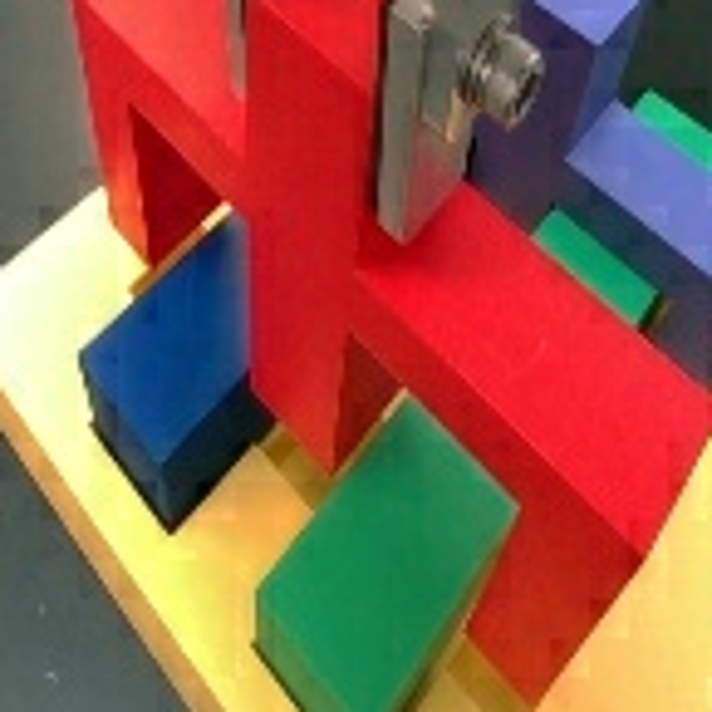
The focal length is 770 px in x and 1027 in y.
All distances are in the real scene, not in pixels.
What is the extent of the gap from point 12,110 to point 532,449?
12.52 inches

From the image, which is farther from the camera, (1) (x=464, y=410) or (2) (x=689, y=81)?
(2) (x=689, y=81)

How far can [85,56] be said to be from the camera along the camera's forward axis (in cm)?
18.6

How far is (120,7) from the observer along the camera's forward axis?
17.2 cm

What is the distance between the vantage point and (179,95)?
16.2 cm

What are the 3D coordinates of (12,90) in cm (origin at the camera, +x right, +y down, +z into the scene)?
(-17.2, -10.0, 36.6)

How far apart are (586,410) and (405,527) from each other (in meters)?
0.07

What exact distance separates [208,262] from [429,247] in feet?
0.33

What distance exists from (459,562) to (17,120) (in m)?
0.28

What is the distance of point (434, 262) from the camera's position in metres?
0.15

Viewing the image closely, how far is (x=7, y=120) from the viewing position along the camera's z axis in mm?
357

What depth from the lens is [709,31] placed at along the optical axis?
0.35 m

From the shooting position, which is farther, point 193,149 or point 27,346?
point 27,346

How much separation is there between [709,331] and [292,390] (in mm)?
128

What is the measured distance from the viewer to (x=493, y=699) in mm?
232

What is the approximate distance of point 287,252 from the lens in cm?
15.9

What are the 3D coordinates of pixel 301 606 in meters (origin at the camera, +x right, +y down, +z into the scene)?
(-0.013, 0.045, 0.186)

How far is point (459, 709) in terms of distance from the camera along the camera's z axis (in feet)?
0.68

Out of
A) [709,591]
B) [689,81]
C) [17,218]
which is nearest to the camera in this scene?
[709,591]

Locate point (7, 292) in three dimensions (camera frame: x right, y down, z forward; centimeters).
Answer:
(-11.7, -1.6, 24.9)

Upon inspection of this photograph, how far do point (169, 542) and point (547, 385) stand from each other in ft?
0.41

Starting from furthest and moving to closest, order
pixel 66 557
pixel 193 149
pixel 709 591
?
pixel 66 557, pixel 709 591, pixel 193 149

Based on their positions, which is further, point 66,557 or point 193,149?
point 66,557
